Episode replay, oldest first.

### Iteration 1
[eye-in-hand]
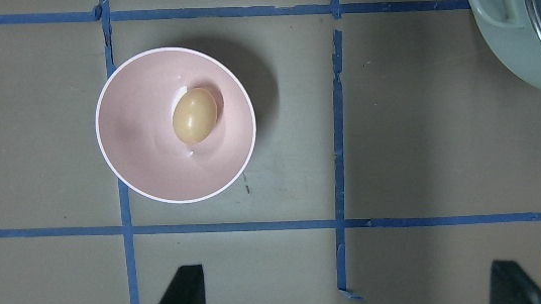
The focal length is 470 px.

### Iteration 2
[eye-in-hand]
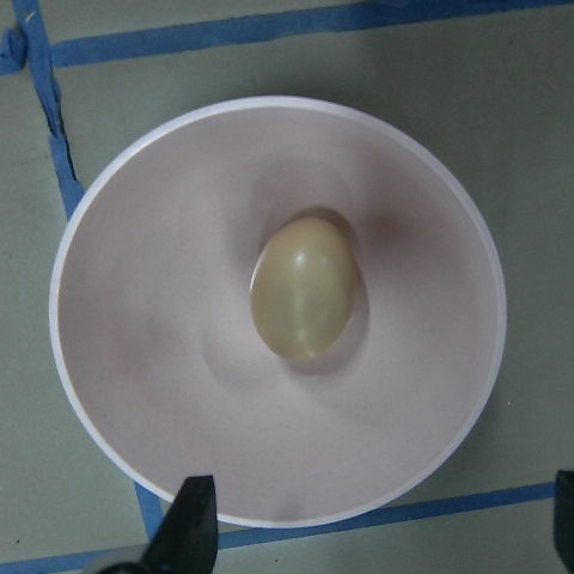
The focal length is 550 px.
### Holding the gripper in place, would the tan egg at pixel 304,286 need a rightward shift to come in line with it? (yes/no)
yes

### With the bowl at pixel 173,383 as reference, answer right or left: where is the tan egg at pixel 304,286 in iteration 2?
right

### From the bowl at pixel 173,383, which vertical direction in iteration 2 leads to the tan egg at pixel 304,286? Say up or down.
up

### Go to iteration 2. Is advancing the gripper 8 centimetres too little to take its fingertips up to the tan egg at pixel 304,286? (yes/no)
no

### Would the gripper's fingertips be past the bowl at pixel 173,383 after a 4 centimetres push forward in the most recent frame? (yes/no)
no

